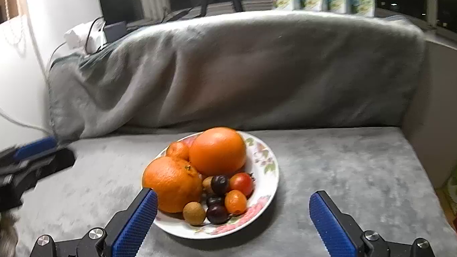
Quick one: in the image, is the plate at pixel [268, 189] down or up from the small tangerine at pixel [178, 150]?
down
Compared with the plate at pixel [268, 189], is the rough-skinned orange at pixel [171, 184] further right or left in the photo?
left
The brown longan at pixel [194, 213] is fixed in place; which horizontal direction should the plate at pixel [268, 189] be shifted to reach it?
left
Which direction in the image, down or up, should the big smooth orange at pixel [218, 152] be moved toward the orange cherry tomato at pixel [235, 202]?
down
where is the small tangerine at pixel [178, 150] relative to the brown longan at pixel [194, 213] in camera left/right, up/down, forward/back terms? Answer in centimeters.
left by 3.4; up by 6.1; forward by 7.1
